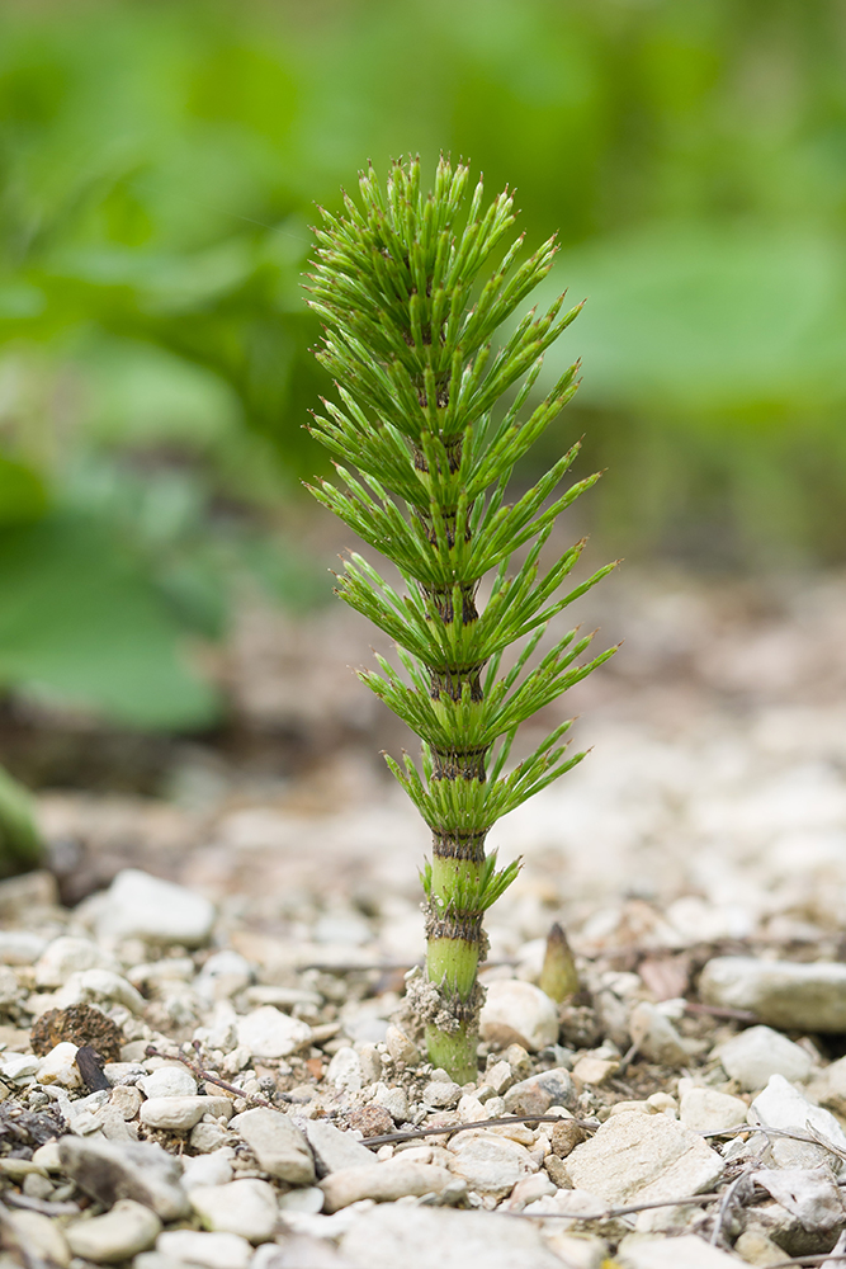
From the camera, how far is the gray stone near x=643, y=1160? Answer: 40.9 centimeters or so.
